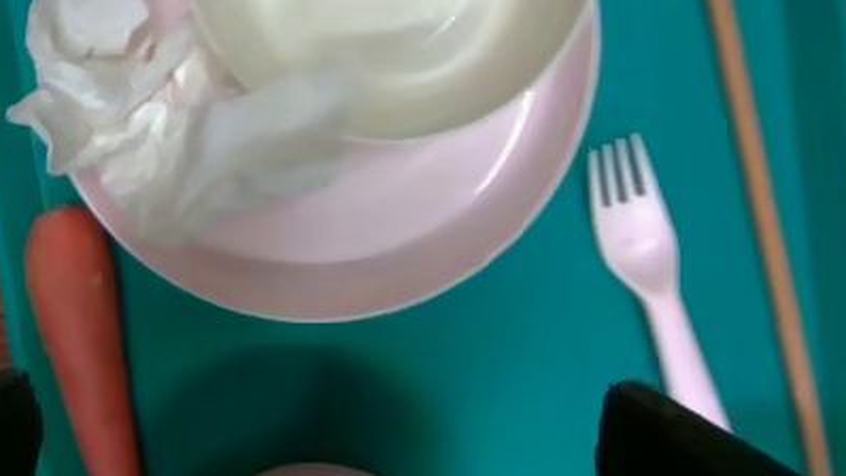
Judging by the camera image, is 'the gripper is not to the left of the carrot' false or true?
true

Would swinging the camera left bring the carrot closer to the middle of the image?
yes

